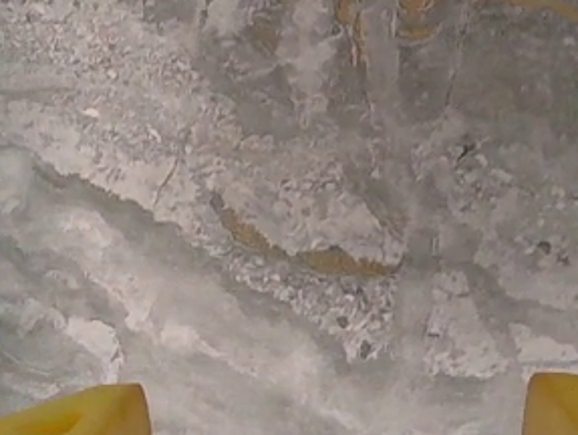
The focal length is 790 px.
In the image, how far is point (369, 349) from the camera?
0.504 ft

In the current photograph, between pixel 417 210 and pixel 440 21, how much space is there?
0.119 feet

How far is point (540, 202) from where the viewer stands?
0.469ft

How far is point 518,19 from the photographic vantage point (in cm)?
14.2

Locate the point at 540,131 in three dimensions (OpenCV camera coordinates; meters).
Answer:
(0.046, -0.016, 0.142)

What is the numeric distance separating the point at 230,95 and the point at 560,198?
6.7 centimetres

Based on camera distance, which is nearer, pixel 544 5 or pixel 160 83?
pixel 544 5

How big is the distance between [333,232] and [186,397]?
4.5cm

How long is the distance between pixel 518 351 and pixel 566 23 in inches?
2.40

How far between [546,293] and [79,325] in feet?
0.31

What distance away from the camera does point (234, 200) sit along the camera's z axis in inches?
6.30

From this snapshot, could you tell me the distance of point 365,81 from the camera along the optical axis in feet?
0.49

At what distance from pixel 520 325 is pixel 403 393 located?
2.6 centimetres

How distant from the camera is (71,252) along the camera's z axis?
0.17 meters

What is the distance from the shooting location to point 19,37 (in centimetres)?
17.3

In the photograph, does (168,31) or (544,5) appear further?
(168,31)

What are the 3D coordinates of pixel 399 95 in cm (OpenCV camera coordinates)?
(2.1, -2.4, 14.9)

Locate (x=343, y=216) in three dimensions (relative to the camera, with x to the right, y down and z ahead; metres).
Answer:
(0.011, 0.000, 0.154)

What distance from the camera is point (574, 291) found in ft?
0.47

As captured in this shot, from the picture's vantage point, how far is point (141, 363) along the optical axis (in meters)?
0.17
